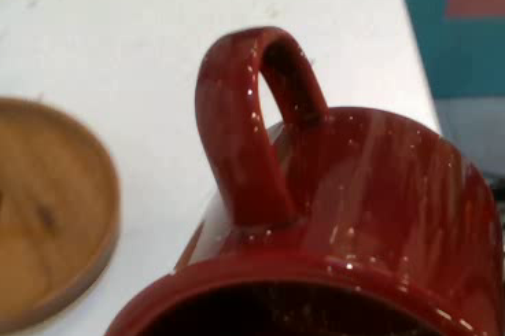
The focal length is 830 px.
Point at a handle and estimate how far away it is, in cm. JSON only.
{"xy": [249, 176], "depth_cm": 14.4}
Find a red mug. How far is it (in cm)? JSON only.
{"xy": [328, 307], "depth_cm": 23.1}
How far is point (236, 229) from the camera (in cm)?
15.0
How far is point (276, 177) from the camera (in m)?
0.15
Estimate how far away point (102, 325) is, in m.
0.42
